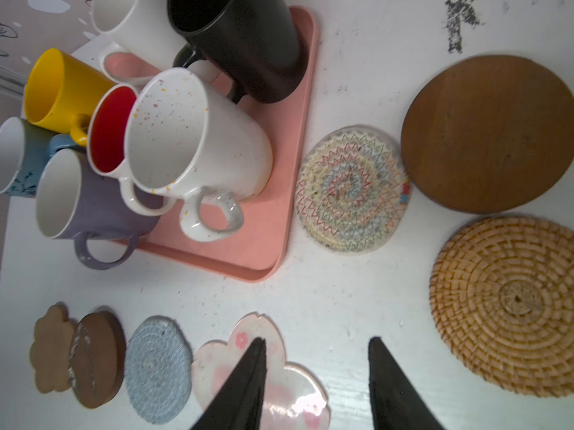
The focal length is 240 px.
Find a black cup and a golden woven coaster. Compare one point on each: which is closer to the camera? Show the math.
Black cup: at (243, 34), depth ~ 18.3 cm
Golden woven coaster: at (532, 306), depth ~ 15.7 cm
Compare the depths: 15.7 < 18.3
Answer: golden woven coaster
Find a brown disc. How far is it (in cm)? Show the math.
Position in the image: (491, 130)
Edge pixels: (455, 64), (524, 203)
Apparent size = sqrt((524 - 455)**2 + (203 - 64)**2) = 155 px
Actual size ~ 10.8 cm
Depth = focal length * actual size / apparent size = 240 * 10.8 / 155 = 16.7 cm
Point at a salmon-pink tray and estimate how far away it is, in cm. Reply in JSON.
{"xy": [245, 257], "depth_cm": 25.2}
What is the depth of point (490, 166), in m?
0.17
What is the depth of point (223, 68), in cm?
21.2
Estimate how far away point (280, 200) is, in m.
0.24
